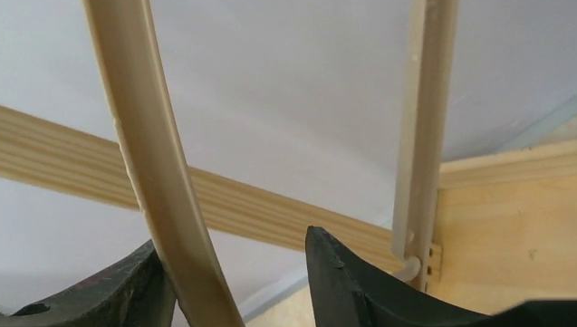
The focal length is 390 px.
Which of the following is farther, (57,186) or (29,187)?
(29,187)

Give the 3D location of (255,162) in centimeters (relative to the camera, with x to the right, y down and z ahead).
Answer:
(-4.5, -0.1, 52.4)

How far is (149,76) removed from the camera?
0.09m

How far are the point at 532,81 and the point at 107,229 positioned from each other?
1.991 ft

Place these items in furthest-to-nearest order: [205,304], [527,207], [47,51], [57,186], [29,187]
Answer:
1. [29,187]
2. [527,207]
3. [47,51]
4. [57,186]
5. [205,304]

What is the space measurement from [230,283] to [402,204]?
591 millimetres

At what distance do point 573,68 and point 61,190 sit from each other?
20.37 inches

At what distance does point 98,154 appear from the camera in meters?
0.28

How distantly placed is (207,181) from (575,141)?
345 mm

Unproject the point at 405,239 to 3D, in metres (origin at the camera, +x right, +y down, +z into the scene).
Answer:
(0.069, 0.046, 0.239)

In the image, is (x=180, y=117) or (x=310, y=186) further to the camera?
(x=310, y=186)

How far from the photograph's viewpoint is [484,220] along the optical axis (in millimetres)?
475

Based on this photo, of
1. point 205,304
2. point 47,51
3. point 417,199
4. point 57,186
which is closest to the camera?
point 205,304

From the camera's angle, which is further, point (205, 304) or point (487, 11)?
point (487, 11)

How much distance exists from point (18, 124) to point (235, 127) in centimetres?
25.3

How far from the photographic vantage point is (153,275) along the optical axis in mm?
101

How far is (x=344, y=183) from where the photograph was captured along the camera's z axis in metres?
0.57

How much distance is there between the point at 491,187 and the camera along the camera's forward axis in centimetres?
48.4

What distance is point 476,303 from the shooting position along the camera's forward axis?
17.51 inches

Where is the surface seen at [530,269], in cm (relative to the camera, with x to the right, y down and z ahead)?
(24.7, 10.9, 41.6)

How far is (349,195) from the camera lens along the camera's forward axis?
1.934 ft

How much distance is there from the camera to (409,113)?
9.14 inches

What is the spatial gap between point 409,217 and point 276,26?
239 millimetres
